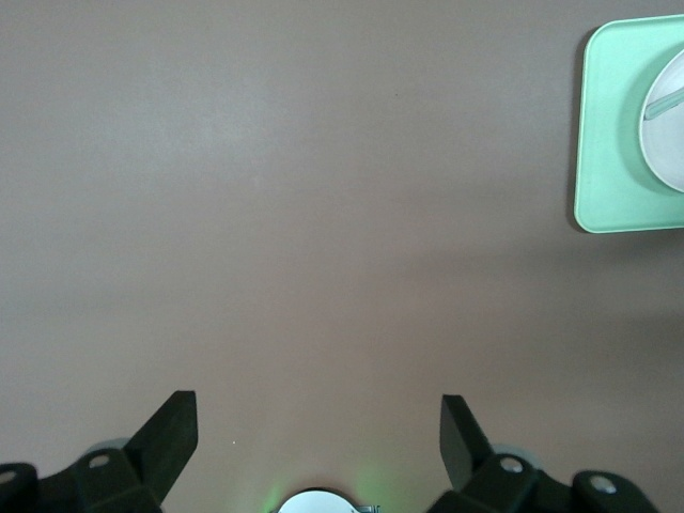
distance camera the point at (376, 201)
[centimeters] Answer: 57.8 cm
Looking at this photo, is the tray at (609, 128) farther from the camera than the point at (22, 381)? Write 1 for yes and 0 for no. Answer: 0
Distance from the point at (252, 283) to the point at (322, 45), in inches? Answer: 13.4 in
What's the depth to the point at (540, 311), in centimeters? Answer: 61.2 cm
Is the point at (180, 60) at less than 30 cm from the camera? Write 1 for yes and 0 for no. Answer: 0
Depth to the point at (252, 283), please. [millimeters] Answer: 613 mm
